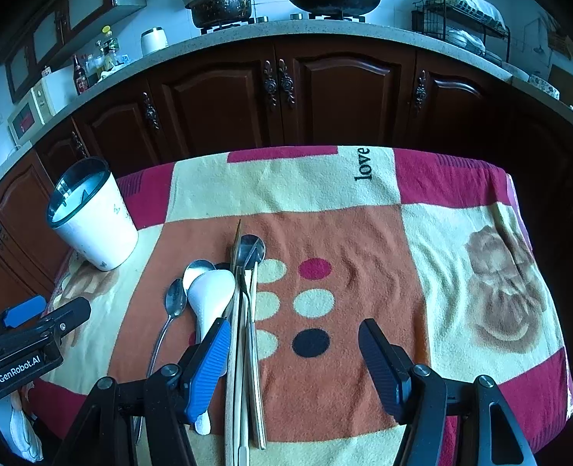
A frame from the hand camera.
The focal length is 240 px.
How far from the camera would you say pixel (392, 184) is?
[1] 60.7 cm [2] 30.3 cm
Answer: 2
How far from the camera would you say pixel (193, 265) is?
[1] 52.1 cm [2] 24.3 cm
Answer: 2
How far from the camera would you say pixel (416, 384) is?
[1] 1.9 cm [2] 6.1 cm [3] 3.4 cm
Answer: 2
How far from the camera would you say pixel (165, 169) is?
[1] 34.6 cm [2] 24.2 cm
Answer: 1
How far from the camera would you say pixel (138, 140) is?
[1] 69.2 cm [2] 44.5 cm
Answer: 1
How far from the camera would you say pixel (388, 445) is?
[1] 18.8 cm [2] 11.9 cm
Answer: 2
